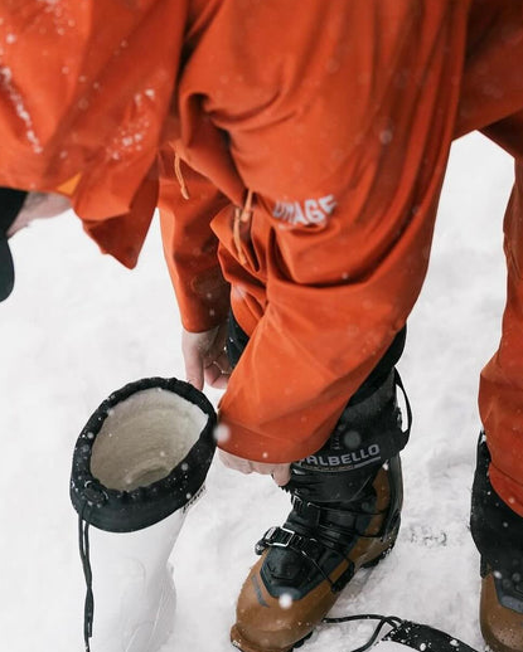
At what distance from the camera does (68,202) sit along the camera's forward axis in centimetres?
85

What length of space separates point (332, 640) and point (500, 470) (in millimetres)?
399

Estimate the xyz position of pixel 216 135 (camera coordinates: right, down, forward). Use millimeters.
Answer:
(-44, -184, 881)

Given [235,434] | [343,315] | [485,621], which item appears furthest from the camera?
[485,621]

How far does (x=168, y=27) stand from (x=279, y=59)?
0.09 meters

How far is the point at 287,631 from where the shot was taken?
1426 mm

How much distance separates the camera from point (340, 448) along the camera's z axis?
133cm

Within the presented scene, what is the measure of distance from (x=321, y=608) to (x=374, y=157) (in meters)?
0.90

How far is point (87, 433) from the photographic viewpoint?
1.19m

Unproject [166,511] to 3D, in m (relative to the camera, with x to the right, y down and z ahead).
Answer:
(-0.12, 0.23, 1.14)

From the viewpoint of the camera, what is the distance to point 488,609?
1.41 meters

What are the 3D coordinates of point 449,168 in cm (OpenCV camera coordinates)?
(48, -40, 231)

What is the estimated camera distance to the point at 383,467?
1.52 meters

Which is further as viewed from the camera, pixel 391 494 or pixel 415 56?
pixel 391 494

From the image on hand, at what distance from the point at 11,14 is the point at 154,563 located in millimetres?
792

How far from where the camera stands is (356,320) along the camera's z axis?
0.94 metres

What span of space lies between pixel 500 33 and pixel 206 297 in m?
0.72

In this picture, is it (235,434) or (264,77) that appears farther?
(235,434)

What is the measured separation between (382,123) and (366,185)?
6 cm

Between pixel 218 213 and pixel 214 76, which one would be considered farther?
pixel 218 213

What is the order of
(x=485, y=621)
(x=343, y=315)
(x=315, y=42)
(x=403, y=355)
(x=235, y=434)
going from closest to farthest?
(x=315, y=42) < (x=343, y=315) < (x=235, y=434) < (x=485, y=621) < (x=403, y=355)

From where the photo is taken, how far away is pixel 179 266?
4.70 feet

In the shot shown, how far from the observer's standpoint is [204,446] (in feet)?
3.81
